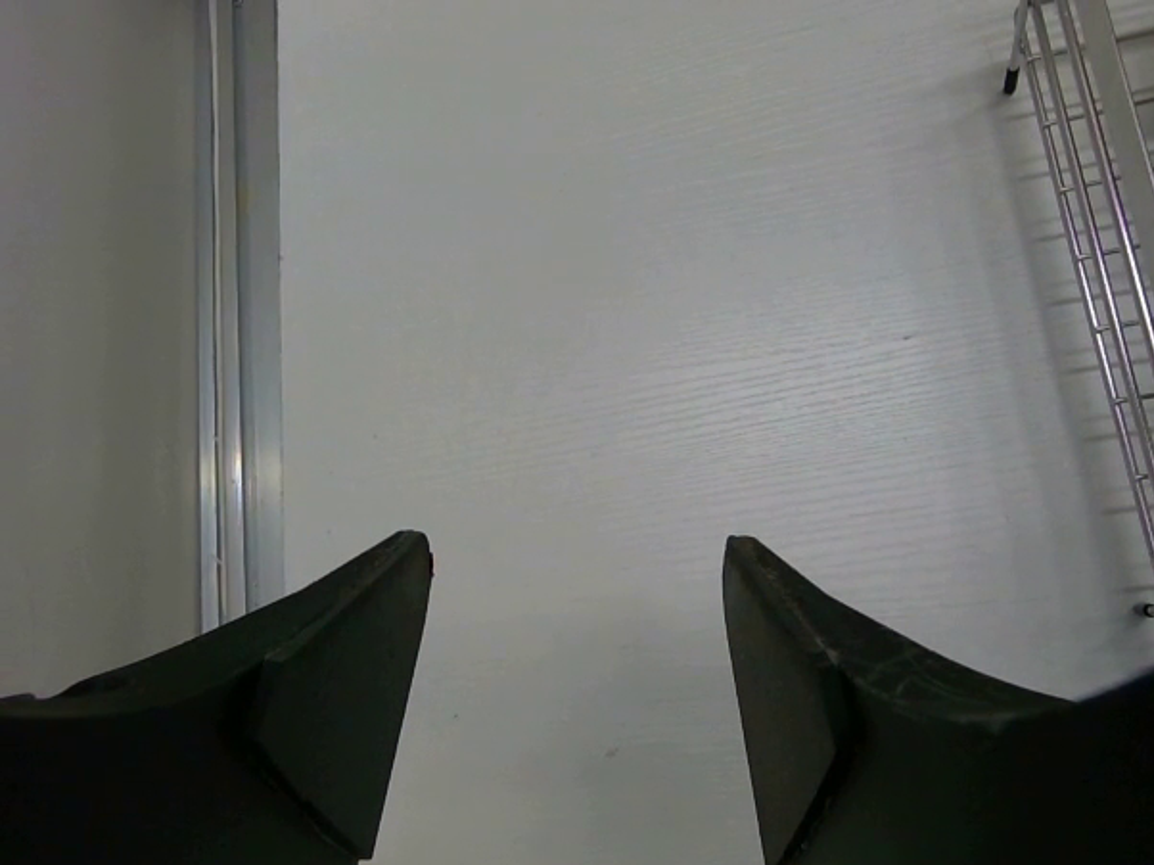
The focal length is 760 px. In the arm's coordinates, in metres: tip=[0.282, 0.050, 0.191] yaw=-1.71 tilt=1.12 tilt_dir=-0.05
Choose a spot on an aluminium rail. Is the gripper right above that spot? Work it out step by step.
Aluminium rail: at (242, 288)
Spot straight below the gripper: (668, 603)
Error right in the image ≈ -0.247 m
Error up in the image ≈ 0.182 m
Image right, in the arm's axes = (cos(yaw), sin(yaw)) = (cos(-1.71), sin(-1.71)) = (-0.139, -0.990)
Image up, in the arm's axes = (-sin(yaw), cos(yaw)) = (0.990, -0.139)
Move = error right * image right + error up * image up = -0.247 * (-0.139, -0.990) + 0.182 * (0.990, -0.139) = (0.215, 0.219) m
Target = tip + move = (0.282, 0.050) + (0.215, 0.219) = (0.497, 0.269) m
Length of the move = sqrt(0.215^2 + 0.219^2) = 0.307 m
Lined up (within 0.02 m)? 0.307 >= 0.02, so no
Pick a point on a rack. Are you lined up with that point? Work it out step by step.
Rack: at (1130, 384)
Spot straight below the gripper: (668, 603)
Error right in the image ≈ 0.173 m
Error up in the image ≈ 0.075 m
Image right, in the arm's axes = (cos(yaw), sin(yaw)) = (cos(-1.71), sin(-1.71)) = (-0.139, -0.990)
Image up, in the arm's axes = (-sin(yaw), cos(yaw)) = (0.990, -0.139)
Move = error right * image right + error up * image up = 0.173 * (-0.139, -0.990) + 0.075 * (0.990, -0.139) = (0.050, -0.182) m
Target = tip + move = (0.282, 0.050) + (0.050, -0.182) = (0.332, -0.132) m
Length of the move = sqrt(0.050^2 + (-0.182)^2) = 0.189 m
Lined up (within 0.02 m)? 0.189 >= 0.02, so no
